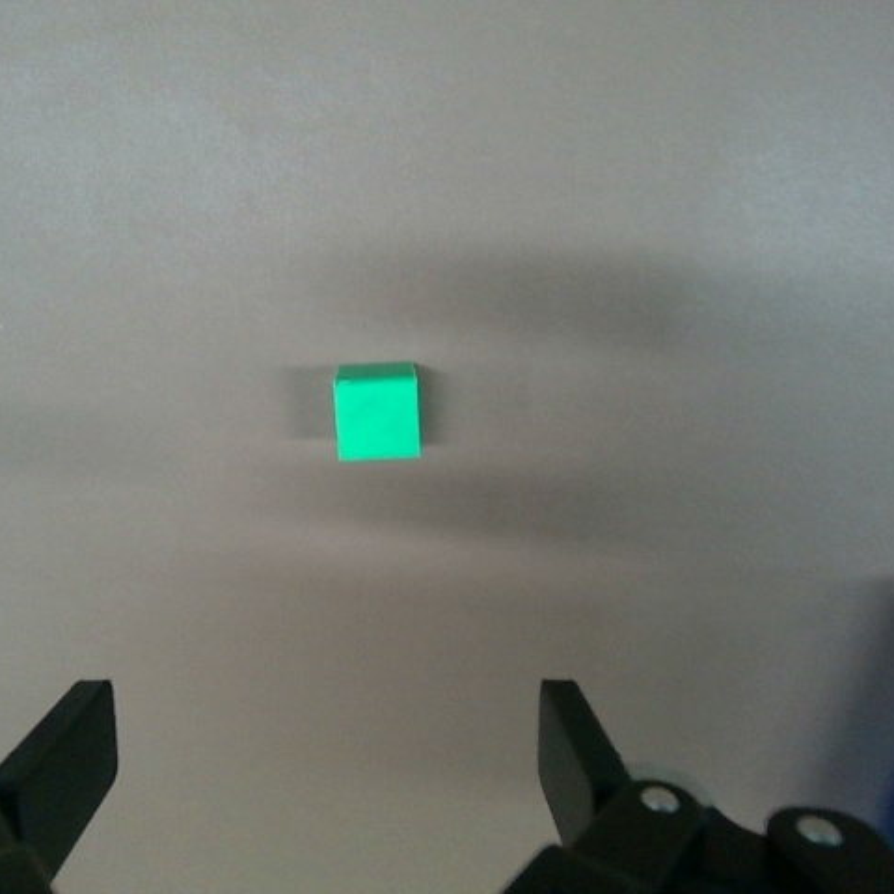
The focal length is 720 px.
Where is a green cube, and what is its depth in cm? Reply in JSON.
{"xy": [375, 395], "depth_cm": 29.2}
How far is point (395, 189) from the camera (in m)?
0.300
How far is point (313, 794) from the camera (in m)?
0.399
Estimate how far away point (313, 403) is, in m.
0.330
